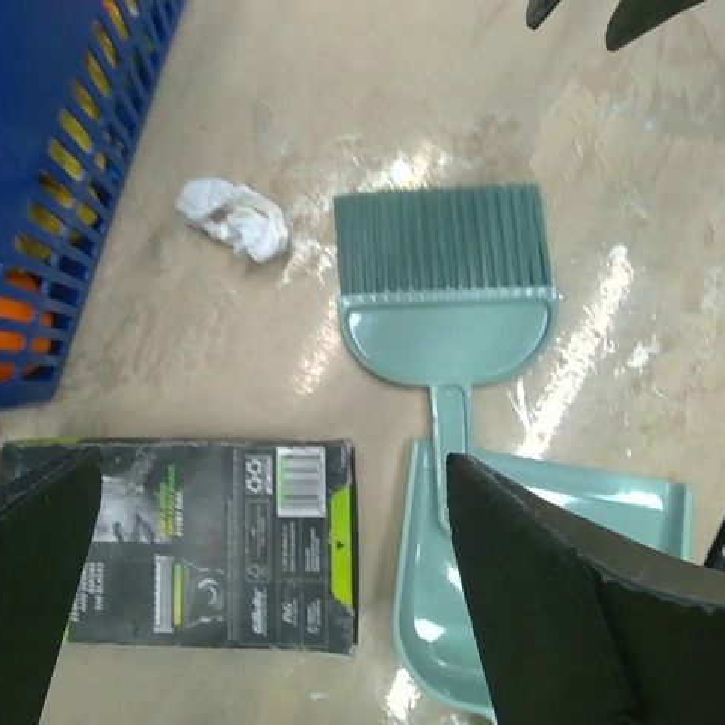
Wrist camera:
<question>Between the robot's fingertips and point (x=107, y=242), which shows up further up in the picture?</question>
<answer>In the picture, point (x=107, y=242) appears further up.</answer>
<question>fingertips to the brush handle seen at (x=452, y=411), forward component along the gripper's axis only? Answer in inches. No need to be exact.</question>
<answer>About 5 in.</answer>
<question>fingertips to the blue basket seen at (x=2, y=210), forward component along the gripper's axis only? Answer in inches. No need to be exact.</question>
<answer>About 5 in.</answer>
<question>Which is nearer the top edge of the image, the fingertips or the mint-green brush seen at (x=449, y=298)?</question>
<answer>The mint-green brush seen at (x=449, y=298) is closer to the top edge than the fingertips.</answer>
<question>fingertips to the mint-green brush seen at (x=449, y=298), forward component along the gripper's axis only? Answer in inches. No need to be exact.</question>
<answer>About 7 in.</answer>
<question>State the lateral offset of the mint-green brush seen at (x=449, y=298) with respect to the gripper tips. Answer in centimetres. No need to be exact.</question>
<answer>Should be 9 cm to the right.</answer>
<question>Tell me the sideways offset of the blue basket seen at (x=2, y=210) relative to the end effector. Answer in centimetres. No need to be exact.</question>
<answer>Roughly 12 cm to the left for the blue basket seen at (x=2, y=210).</answer>
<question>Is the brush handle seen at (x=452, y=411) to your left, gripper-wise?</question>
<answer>Nope</answer>
